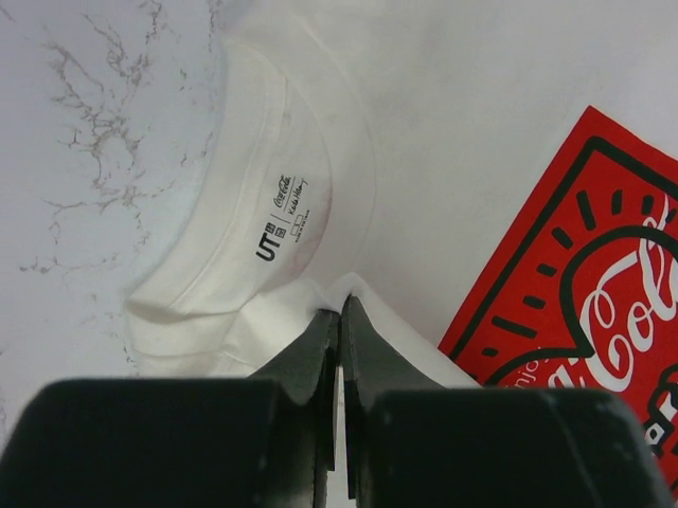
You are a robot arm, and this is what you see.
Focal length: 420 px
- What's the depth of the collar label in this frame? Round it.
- 22 cm
